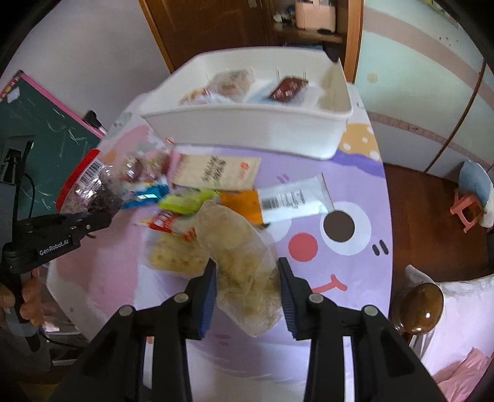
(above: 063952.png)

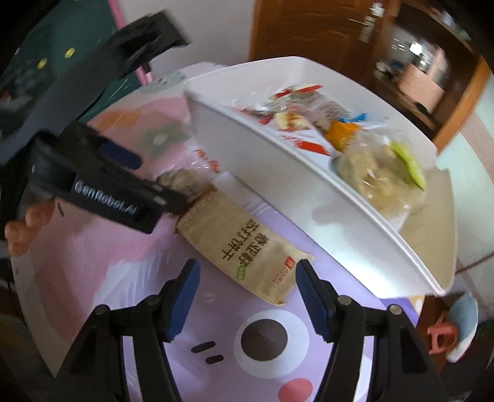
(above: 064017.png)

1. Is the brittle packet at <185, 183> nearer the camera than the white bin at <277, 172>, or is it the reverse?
white bin
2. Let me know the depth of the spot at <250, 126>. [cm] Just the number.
12.3
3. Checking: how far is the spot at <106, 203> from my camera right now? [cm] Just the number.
7.4
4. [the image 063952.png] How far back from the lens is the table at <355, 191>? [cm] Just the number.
21.4
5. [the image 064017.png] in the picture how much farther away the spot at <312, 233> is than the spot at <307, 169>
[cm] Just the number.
5.2
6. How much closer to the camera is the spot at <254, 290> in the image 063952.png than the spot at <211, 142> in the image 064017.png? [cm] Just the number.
7.9
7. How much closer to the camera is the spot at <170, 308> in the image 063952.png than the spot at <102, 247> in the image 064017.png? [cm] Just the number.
8.6
